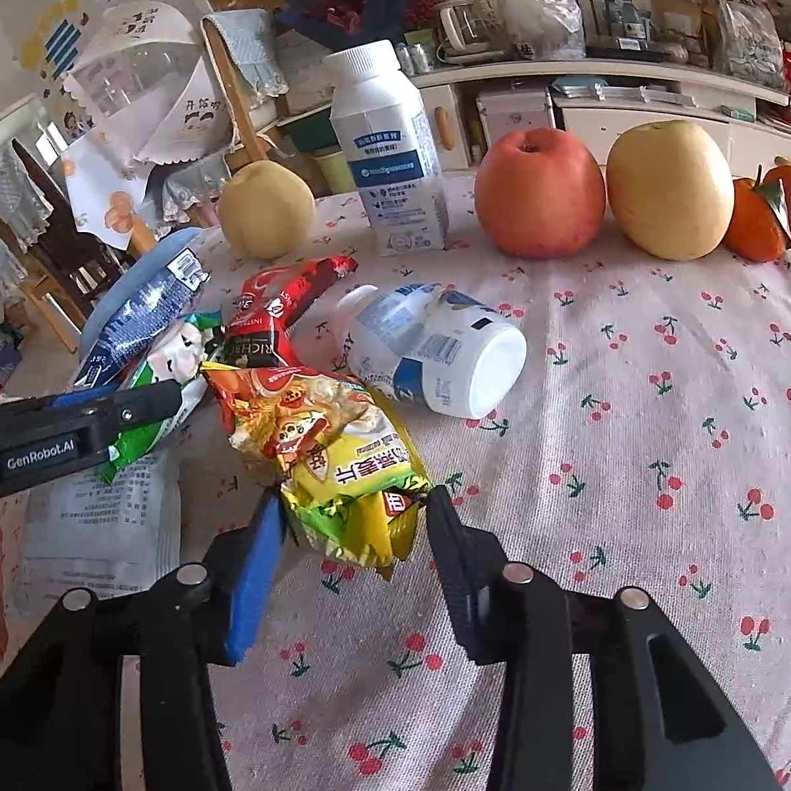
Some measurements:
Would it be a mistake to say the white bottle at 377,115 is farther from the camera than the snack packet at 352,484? no
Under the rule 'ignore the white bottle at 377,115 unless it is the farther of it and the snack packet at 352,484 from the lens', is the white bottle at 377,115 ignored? no
